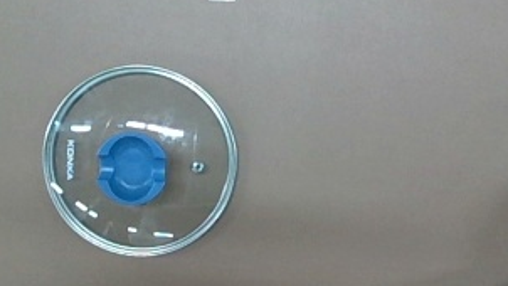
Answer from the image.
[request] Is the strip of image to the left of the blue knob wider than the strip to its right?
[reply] no
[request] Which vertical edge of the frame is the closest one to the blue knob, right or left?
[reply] left
